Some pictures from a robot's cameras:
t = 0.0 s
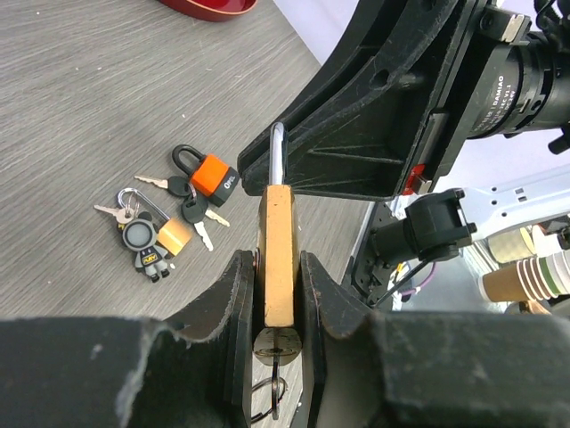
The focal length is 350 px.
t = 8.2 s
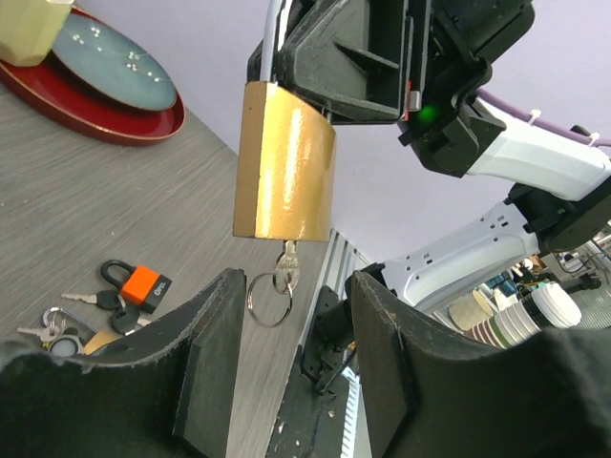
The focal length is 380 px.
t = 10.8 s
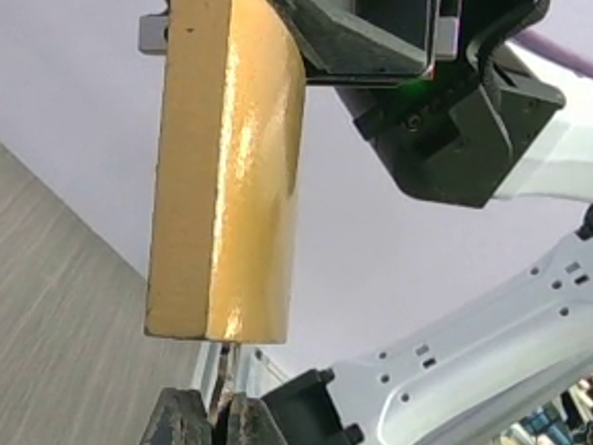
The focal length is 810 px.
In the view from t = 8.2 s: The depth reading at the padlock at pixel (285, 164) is 124 mm.
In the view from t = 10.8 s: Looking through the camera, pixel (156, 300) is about 105 mm away.
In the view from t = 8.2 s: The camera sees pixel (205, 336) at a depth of 85 mm.
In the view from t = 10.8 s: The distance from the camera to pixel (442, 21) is 201 mm.
